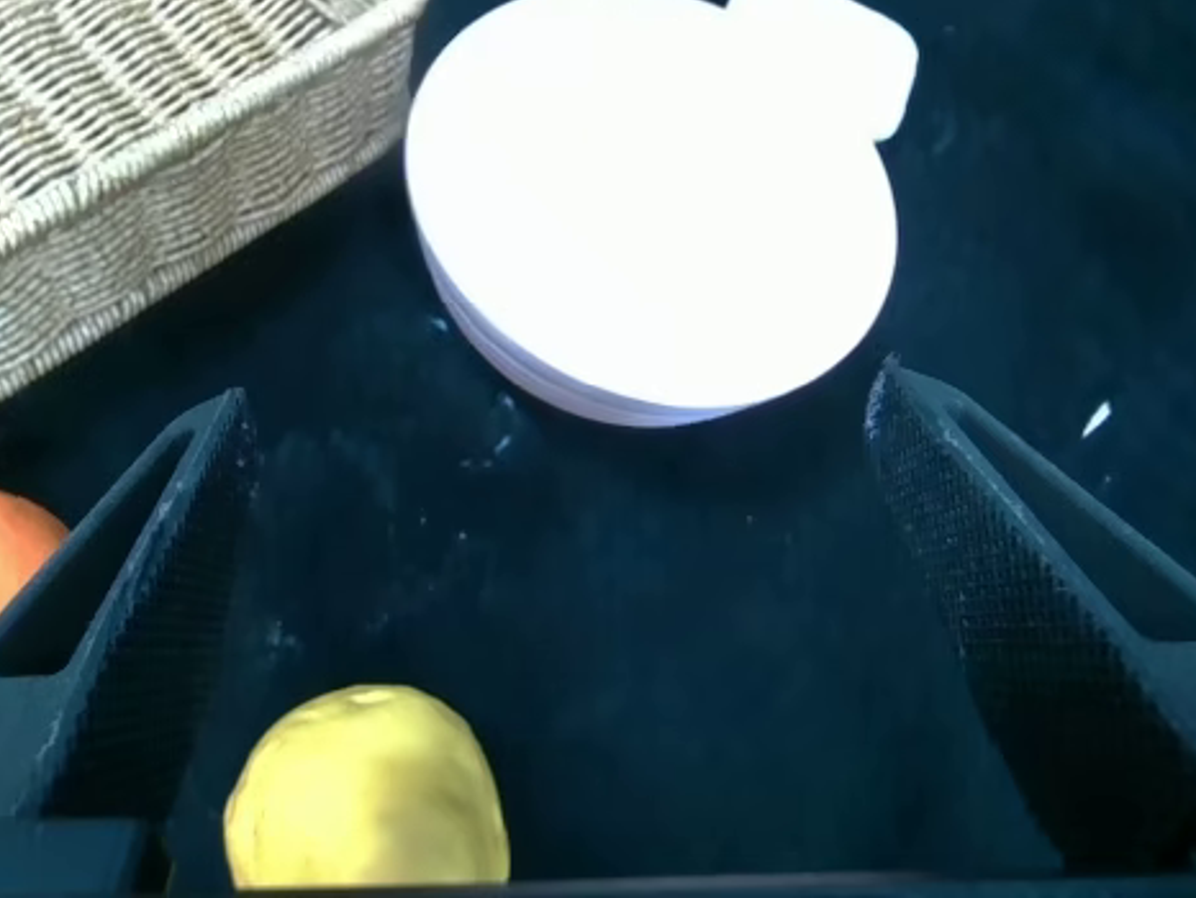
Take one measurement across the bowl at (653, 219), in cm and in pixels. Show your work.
Real size ≈ 14.6 cm
Edges: (409, 201), (891, 201)
Size in pixels = 891 − 409 = 482 px
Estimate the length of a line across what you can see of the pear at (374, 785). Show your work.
Real size ≈ 6.2 cm
Edges: (233, 789), (492, 783)
Size in pixels = √((492 − 233)² + (789 − 783)²) = 259 px
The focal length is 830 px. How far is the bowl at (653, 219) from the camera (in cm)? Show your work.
Distance from the camera = focal length × real size / size in pixels = 830 × 14.6 / 482 = 25.1 cm
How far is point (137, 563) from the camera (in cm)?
8.5
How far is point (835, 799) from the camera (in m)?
0.26
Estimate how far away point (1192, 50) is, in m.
0.42
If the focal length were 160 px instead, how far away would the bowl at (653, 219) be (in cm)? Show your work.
Distance from the camera = focal length × real size / size in pixels = 160 × 14.6 / 482 = 4.8 cm
